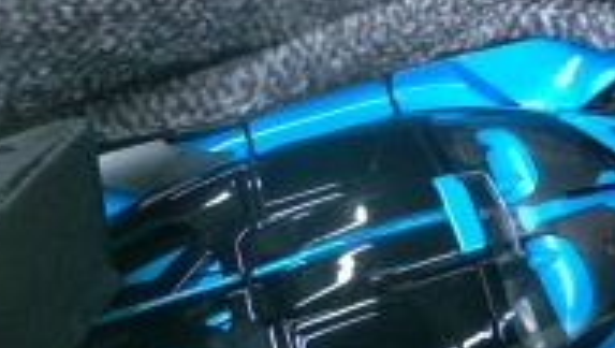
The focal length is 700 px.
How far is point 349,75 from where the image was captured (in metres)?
0.122

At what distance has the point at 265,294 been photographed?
0.100m

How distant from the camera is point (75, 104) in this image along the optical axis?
10.7 cm

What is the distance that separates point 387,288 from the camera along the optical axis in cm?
9.9

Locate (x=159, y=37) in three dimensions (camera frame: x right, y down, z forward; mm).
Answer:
(-22, -21, 108)

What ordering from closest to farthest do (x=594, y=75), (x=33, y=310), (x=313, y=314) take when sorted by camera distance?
(x=33, y=310)
(x=313, y=314)
(x=594, y=75)

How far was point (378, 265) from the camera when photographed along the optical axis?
0.328ft

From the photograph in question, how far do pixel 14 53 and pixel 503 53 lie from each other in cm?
7.8

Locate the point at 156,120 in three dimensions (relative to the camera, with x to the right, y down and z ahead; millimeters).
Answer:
(-25, -9, 117)

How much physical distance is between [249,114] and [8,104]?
1.48 inches

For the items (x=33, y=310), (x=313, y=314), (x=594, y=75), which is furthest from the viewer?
(x=594, y=75)

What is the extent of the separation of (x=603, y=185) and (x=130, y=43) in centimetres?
7.7

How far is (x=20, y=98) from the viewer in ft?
0.320

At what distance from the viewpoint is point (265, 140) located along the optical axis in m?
0.115

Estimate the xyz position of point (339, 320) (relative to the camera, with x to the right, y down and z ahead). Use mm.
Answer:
(5, 20, 97)

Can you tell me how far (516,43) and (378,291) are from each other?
0.053 metres

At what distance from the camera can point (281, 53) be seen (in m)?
0.120

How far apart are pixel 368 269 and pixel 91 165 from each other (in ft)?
0.131

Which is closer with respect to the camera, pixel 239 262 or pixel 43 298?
pixel 43 298

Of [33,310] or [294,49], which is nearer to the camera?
[33,310]

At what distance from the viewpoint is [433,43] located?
0.123m

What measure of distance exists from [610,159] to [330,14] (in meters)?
0.053

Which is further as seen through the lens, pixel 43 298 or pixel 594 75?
pixel 594 75
